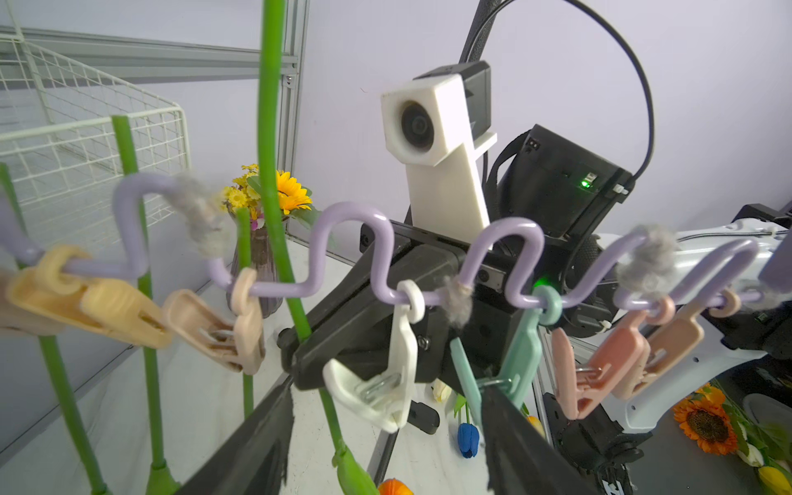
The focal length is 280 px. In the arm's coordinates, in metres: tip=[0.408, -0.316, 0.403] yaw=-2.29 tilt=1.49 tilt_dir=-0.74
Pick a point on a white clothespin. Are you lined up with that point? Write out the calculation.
White clothespin: at (378, 399)
Going straight down, the gripper lands at: (382, 419)
Offset right in the image ≈ -0.003 m
Offset up in the image ≈ 0.004 m
Image right, in the arm's axes = (cos(yaw), sin(yaw)) = (cos(-2.29), sin(-2.29)) = (-0.659, -0.752)
Image up, in the arm's axes = (-sin(yaw), cos(yaw)) = (0.752, -0.659)
Move = offset right · image right + offset up · image up = -0.003 · (-0.659, -0.752) + 0.004 · (0.752, -0.659) = (0.005, 0.000) m
Target = tip + move = (0.408, -0.316) + (0.005, 0.000) = (0.413, -0.316) m
Length of the move = √(0.005² + 0.000²) = 0.005 m
Lined up (within 0.02 m)? 0.005 < 0.02, so yes
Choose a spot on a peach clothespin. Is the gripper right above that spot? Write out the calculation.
Peach clothespin: at (103, 306)
Going straight down, the gripper lands at: (382, 419)
Offset right in the image ≈ -0.093 m
Offset up in the image ≈ 0.009 m
Image right, in the arm's axes = (cos(yaw), sin(yaw)) = (cos(-2.29), sin(-2.29)) = (-0.659, -0.752)
Image up, in the arm's axes = (-sin(yaw), cos(yaw)) = (0.752, -0.659)
Move = offset right · image right + offset up · image up = -0.093 · (-0.659, -0.752) + 0.009 · (0.752, -0.659) = (0.068, 0.064) m
Target = tip + move = (0.408, -0.316) + (0.068, 0.064) = (0.476, -0.252) m
Length of the move = √(0.068² + 0.064²) = 0.093 m
Lined up (within 0.02 m)? 0.093 ≥ 0.02, so no
